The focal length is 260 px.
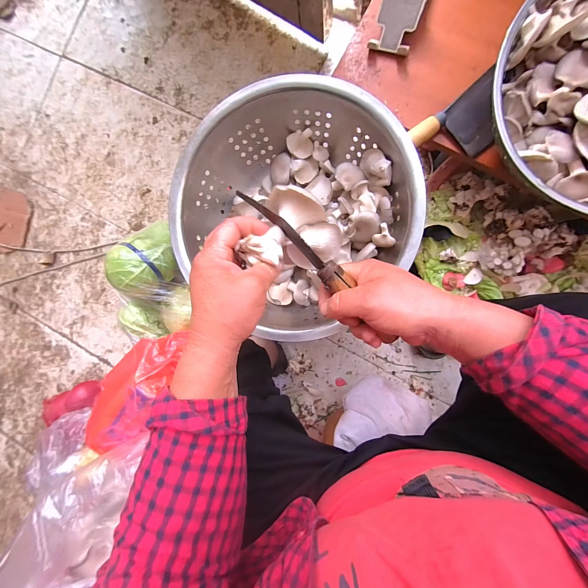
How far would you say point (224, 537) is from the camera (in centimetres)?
21.9

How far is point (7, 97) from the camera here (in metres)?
0.821

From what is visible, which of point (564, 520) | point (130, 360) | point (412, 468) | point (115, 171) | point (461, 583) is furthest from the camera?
point (115, 171)

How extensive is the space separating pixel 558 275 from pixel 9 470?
1.552 metres

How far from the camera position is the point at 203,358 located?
219mm

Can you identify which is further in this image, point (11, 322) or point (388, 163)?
point (11, 322)

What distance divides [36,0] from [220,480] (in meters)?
1.403

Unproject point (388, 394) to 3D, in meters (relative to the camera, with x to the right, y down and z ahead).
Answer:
(0.182, 0.195, 0.504)

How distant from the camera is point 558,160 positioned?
0.332 meters

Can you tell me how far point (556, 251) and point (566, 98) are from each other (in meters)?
0.265

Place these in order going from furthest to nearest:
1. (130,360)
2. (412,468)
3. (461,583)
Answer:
(130,360) > (412,468) > (461,583)

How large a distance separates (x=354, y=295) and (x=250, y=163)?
351 mm

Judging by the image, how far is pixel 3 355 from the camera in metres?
0.848

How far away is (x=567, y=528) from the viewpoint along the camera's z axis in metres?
0.159

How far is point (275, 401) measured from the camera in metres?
0.411

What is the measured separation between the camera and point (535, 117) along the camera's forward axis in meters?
0.340

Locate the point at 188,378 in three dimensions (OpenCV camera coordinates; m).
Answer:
(-0.088, 0.070, 0.217)

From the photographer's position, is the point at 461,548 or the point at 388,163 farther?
the point at 388,163

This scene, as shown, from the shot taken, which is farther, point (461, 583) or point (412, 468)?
point (412, 468)

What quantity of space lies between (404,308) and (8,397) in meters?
1.210

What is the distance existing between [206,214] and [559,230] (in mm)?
626

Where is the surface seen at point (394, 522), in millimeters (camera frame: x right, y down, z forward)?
(72, 165, 188)

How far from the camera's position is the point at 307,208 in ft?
0.855
